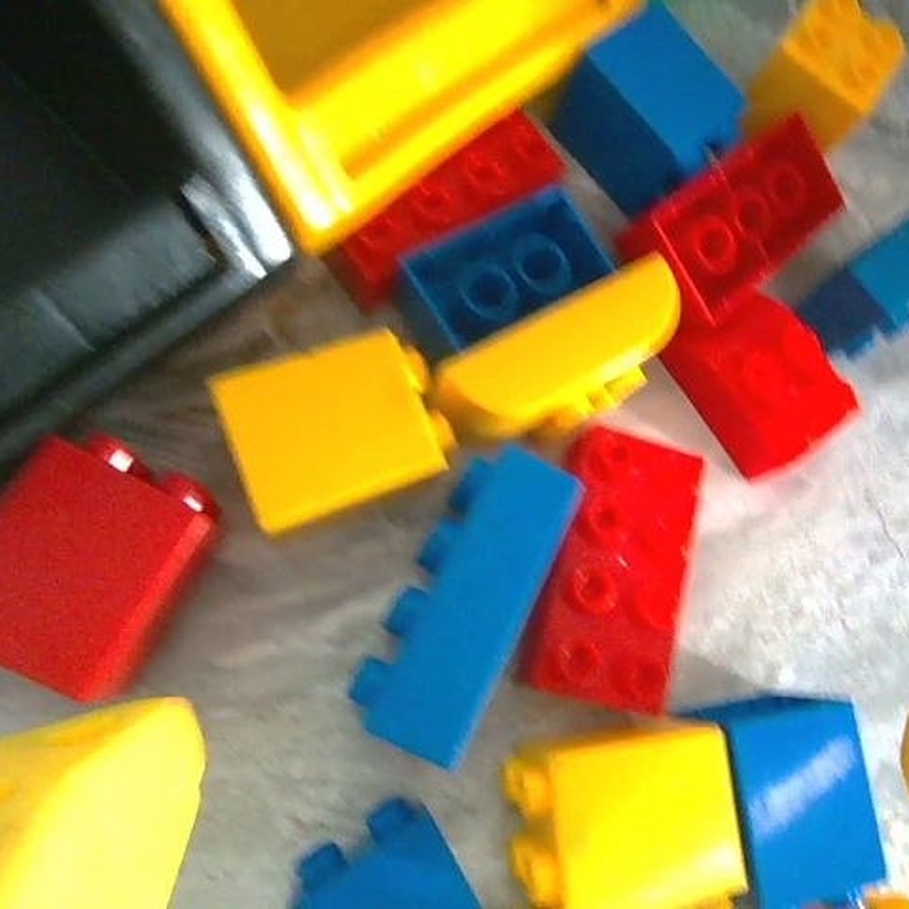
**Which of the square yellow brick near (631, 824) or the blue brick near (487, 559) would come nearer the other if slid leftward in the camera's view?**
the square yellow brick

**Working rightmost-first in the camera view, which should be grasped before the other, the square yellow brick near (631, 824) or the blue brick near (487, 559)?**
the square yellow brick

